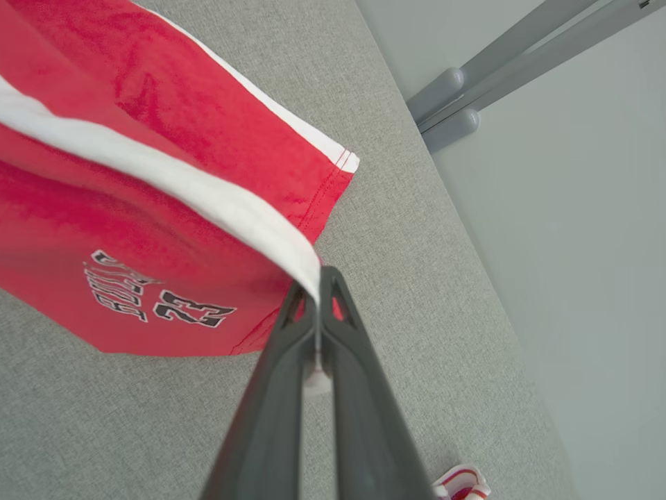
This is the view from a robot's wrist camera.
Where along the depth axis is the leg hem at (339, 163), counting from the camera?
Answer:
About 27.6 cm.
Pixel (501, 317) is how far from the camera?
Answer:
About 36.9 cm.
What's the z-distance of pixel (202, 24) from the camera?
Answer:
About 24.6 cm.
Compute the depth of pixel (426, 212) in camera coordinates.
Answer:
About 33.4 cm.
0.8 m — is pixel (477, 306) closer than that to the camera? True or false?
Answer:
True.
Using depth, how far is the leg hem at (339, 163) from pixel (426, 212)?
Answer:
About 10.7 cm.
